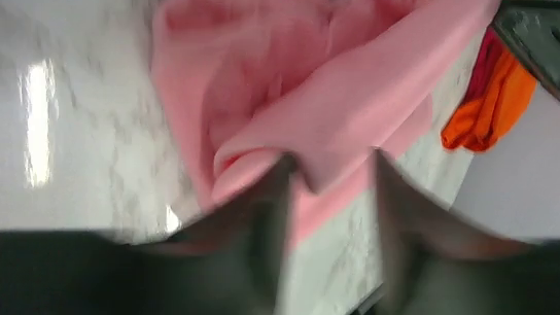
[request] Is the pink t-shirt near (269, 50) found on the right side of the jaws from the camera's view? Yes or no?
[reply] No.
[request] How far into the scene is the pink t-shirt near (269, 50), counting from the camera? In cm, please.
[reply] Its depth is about 20.8 cm.
